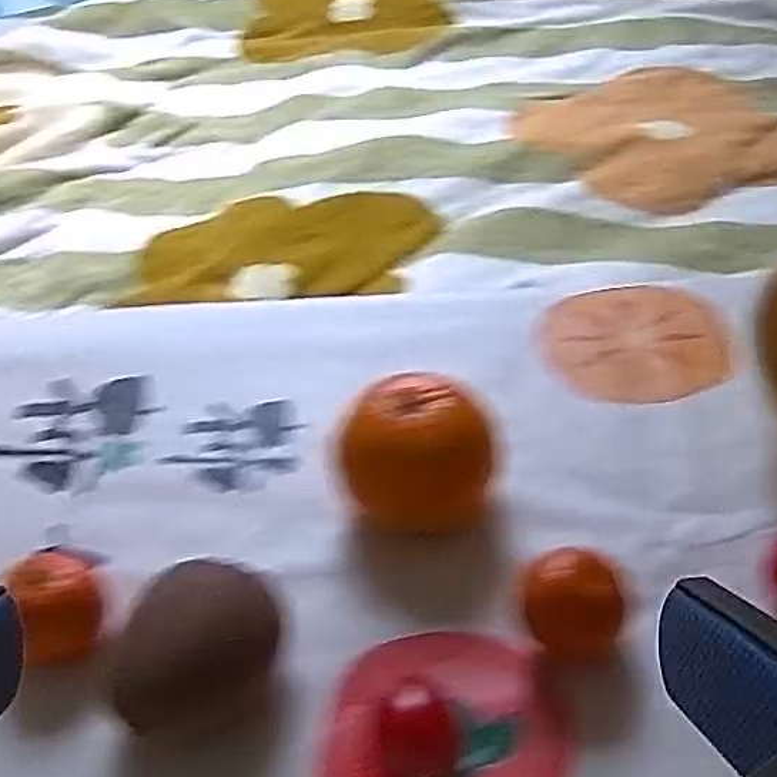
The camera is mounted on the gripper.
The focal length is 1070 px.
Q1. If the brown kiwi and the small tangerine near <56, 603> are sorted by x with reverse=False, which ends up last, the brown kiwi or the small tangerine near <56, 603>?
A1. The brown kiwi

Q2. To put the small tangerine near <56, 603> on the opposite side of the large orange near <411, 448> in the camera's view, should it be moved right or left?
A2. Right

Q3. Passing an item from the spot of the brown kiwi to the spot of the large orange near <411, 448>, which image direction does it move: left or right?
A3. Right

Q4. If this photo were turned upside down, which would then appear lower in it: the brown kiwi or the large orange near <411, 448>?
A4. The large orange

